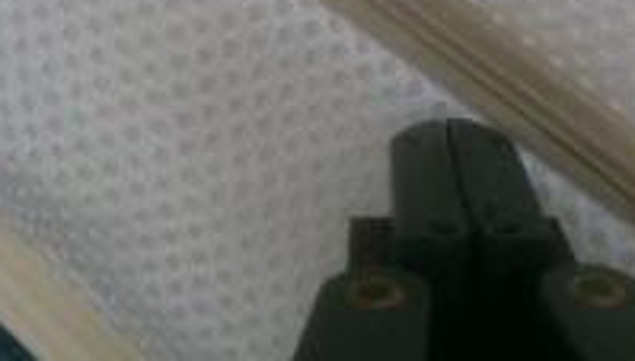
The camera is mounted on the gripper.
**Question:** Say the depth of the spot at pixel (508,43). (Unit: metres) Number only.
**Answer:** 0.098

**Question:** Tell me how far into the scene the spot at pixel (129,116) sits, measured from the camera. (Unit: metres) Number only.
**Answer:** 0.111

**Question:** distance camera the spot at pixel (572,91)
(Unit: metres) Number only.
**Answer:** 0.097

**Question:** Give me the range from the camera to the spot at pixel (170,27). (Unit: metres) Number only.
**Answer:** 0.106

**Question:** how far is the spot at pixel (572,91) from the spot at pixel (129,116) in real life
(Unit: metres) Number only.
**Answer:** 0.068

